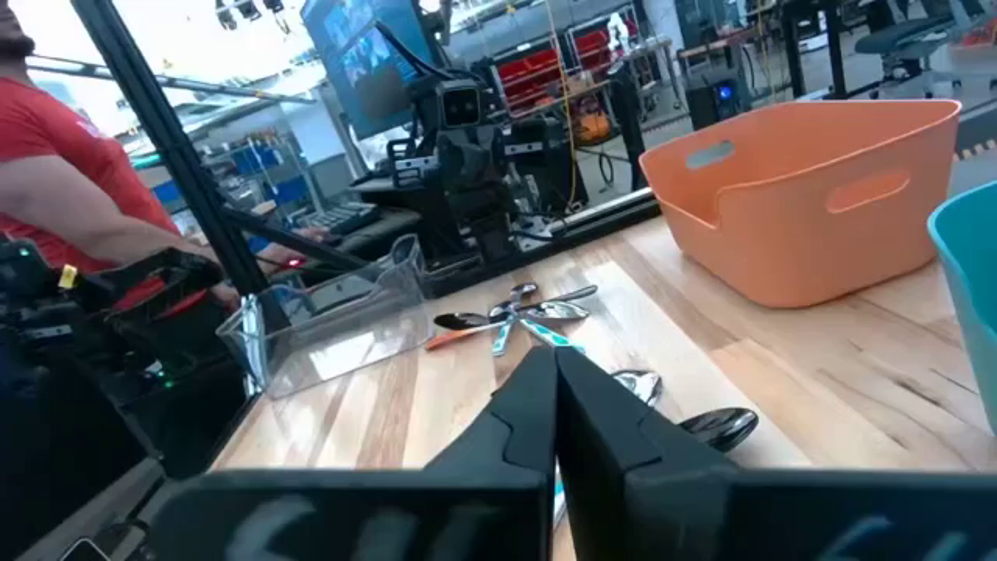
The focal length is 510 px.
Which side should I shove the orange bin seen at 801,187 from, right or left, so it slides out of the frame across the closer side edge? Left.
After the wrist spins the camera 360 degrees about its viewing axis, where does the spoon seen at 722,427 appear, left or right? Right.
